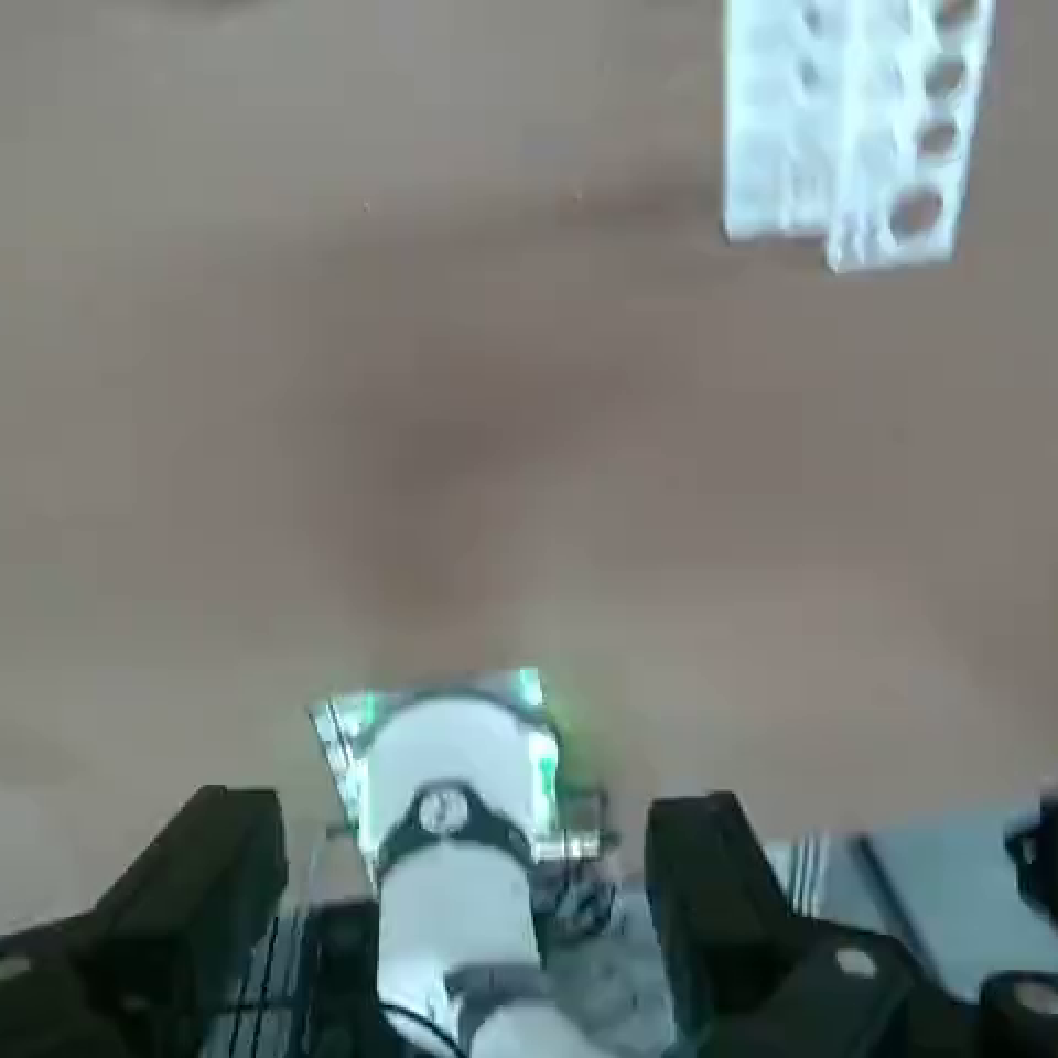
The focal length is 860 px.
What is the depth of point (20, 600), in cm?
64.4
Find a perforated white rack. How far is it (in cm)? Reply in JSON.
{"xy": [851, 93], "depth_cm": 41.7}
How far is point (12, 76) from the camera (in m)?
0.46
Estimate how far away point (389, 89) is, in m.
0.48
